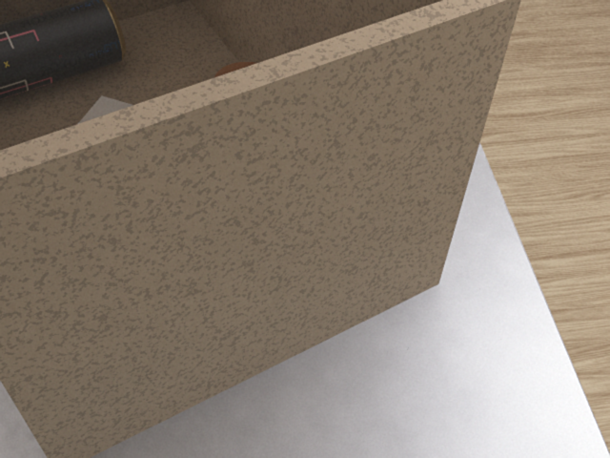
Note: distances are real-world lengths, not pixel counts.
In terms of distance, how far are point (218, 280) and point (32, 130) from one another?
0.29 meters

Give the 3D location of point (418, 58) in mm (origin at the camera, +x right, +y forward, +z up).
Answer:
(49, 320, 73)

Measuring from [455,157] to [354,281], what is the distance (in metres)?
0.09

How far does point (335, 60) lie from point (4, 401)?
28.8 centimetres

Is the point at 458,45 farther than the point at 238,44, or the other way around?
the point at 238,44

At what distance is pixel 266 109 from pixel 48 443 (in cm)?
21.4

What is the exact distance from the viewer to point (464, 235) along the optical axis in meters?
0.52

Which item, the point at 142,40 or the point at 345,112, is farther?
the point at 142,40

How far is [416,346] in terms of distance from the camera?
466 mm

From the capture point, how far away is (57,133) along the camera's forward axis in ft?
0.87

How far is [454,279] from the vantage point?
50.0 centimetres

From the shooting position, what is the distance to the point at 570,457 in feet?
1.39

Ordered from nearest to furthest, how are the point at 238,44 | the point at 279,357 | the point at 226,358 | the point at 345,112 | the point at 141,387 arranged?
the point at 345,112 → the point at 141,387 → the point at 226,358 → the point at 279,357 → the point at 238,44

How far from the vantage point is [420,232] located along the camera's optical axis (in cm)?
43.2

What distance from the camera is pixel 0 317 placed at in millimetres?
298

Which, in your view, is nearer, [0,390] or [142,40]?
[0,390]

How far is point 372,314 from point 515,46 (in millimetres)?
1354

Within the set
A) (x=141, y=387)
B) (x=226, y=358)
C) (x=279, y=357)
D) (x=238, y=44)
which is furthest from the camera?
(x=238, y=44)

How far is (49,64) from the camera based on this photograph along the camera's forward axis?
576mm

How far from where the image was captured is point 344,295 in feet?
1.44

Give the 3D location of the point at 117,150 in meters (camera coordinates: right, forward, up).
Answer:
(-0.067, 0.268, 0.028)

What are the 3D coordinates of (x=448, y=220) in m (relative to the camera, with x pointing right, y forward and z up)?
(0.084, 0.440, 0.005)

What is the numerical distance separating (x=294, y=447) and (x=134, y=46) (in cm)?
38.2
